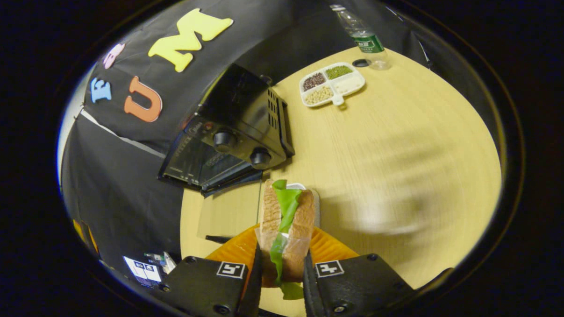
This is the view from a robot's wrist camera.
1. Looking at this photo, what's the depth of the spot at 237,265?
5.9 centimetres
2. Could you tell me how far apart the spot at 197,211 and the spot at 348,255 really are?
64.3 centimetres
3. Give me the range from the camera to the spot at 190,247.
49.7 centimetres
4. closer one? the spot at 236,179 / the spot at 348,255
the spot at 348,255
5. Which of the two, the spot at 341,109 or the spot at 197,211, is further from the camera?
the spot at 197,211
